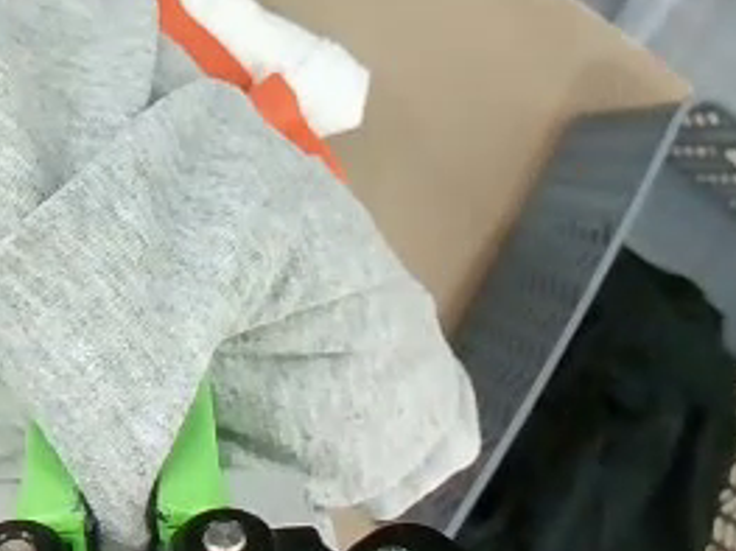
Prompt: How far would I have to move to get from the spot at pixel x=689, y=370 to the spot at pixel x=345, y=85 in a straight line? Measure in centimetres. Just the number.
Response: 27.0

Prompt: What depth would a depth sensor at the camera report for the spot at pixel x=345, y=85? Measure in centimetres. Just the number.
Response: 51.7

Prompt: Say the depth of the spot at pixel x=642, y=490. Measure in centimetres. Just the number.
Response: 59.9

